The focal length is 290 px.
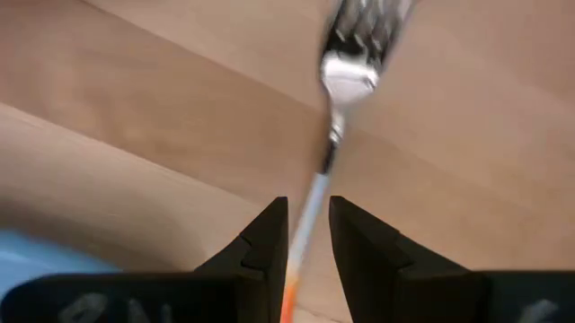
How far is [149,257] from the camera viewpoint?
132mm

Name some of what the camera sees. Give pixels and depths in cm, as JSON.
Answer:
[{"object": "fork", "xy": [346, 82], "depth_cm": 11.0}]

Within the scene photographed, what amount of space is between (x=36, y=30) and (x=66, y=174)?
5.3 cm

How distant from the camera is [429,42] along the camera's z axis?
107 mm

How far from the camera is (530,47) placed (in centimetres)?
11.0

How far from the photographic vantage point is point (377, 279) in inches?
2.65

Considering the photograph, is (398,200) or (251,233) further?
(398,200)

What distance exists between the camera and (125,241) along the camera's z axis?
128mm

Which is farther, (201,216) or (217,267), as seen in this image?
(201,216)

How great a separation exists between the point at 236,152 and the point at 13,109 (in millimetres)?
84

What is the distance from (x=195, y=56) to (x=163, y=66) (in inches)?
0.48

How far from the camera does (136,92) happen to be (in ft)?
0.35

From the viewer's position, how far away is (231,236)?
0.428 feet

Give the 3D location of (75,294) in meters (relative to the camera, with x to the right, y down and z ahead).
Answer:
(-0.024, 0.015, 0.033)

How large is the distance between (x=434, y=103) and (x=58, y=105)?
0.14 metres

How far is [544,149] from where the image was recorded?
12.4 centimetres

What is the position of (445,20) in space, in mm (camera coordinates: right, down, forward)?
(57, -52, 105)

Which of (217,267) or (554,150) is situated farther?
(554,150)
